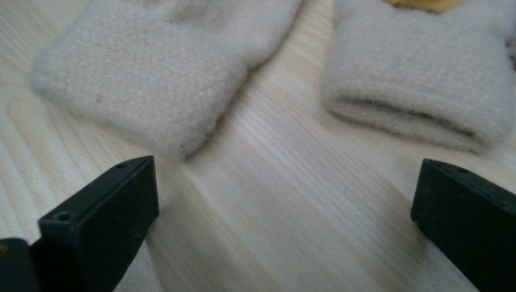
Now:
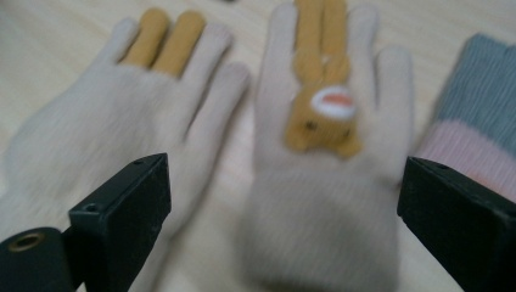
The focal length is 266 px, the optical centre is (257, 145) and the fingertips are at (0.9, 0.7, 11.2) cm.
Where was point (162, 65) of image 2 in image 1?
out of view
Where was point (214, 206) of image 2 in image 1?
[292, 55]
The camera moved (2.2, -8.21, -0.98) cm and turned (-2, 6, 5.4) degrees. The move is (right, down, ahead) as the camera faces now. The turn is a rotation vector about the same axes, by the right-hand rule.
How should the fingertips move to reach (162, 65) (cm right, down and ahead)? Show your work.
In image 1: out of view, so can't triangulate
Estimated depth ~ 16.4 cm
Right of the camera = (x - centre x) * depth / focal length = (162 - 257) * 16.4 / 266 = -5.9 cm
Down from the camera = (y - centre y) * depth / focal length = (65 - 145) * 16.4 / 266 = -4.9 cm
From the fingertips = (right, down, depth) - fingertips = (-5.9, -4.9, 16.4) - (0.9, 0.7, 11.2) = (-6.8, -5.6, 5.2) cm
Between the fingers? no
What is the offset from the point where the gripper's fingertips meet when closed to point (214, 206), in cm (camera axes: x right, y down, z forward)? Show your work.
In image 1: (292, 55)
Lens distortion: small
Without the rotation = (292, 55) rotated by (2, -6, -5.4) degrees = (255, 44)
Disparity in y = 44 - 206 = -162 px
Pixels from centre = 44 - 145 = -101 px
Depth = (focal length * move down - pixels from centre * move ahead) / disparity = (266 * (-8.21) - (-101) * (-0.98)) / (-162) = (-2183.86 - 98.98) / (-162) = -2282.84 / (-162) = 14.1 cm
Right of the camera = (x - centre x) * depth / focal length = (214 - 257) * 14.1 / 266 = -2.3 cm
Down from the camera = (y - centre y) * depth / focal length = (206 - 145) * 14.1 / 266 = 3.2 cm
From the fingertips = (right, down, depth) - fingertips = (-2.3, 3.2, 14.1) - (0.9, 0.7, 11.2) = (-3.2, 2.5, 2.9) cm
Between the fingers? no
